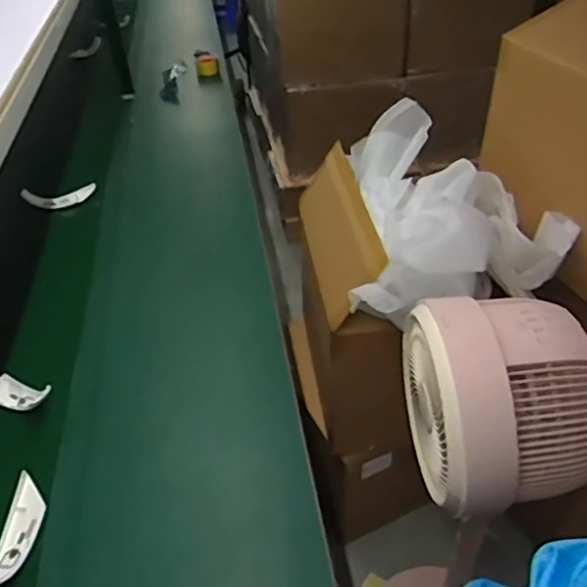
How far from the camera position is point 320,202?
4.385ft

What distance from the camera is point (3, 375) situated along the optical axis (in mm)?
1109

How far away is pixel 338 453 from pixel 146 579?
2.240 feet

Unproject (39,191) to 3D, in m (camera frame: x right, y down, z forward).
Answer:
(-0.723, -0.289, 1.682)

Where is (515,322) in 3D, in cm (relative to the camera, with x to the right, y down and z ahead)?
(27.1, 3.5, 72.4)

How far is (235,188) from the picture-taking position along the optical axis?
62.60 inches

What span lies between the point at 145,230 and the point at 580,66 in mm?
1006

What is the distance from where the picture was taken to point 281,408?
1036mm

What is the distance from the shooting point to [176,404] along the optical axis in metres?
1.12

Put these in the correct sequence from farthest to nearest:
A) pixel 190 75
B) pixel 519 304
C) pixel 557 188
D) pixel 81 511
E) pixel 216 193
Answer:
pixel 190 75
pixel 216 193
pixel 557 188
pixel 81 511
pixel 519 304

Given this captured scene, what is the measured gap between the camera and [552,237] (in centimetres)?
107.3

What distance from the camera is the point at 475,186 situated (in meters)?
1.18

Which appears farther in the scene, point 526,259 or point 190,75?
point 190,75

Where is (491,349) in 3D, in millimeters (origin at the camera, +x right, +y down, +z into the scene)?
(226, 65, 680)

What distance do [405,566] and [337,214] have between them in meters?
0.96

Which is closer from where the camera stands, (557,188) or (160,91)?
(557,188)

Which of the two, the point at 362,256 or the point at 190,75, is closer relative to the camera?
the point at 362,256

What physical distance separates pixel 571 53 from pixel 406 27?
1373mm

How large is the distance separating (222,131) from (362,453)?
1066 millimetres

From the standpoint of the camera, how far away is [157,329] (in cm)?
130.1

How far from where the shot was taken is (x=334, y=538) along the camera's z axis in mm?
1616

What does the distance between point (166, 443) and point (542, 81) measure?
97.3cm

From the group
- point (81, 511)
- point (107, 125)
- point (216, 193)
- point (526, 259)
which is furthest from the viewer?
point (107, 125)
